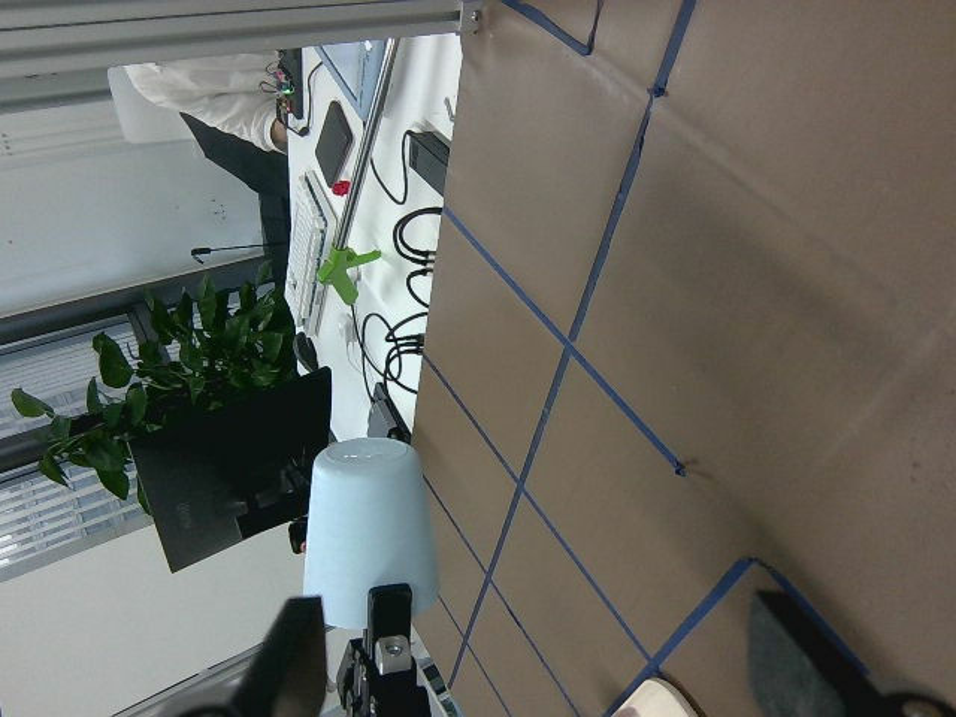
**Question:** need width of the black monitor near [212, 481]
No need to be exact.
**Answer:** roughly 0.30 metres

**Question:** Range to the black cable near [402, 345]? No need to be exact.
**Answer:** roughly 1.04 metres

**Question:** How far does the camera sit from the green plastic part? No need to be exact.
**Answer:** roughly 1.09 metres

